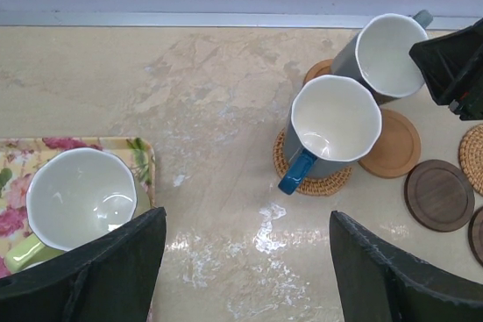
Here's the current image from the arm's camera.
If this picture were projected onto a screen, which side would the woven coaster at (317, 183) be on for the audience in front: left or right? -> right
From the camera's view, which side of the pale green cup at (81, 198) should you push, right or left, to slide it toward the dark blue cup at (335, 124)? -> left
Which side of the dark blue cup at (335, 124) needs a block so the pale green cup at (81, 198) can't slide sideways into it, right or left, from the camera's view? -> left
Suppose the tan coaster at (396, 146) gets nudged to the right in the picture; would it end up more centred? -> no
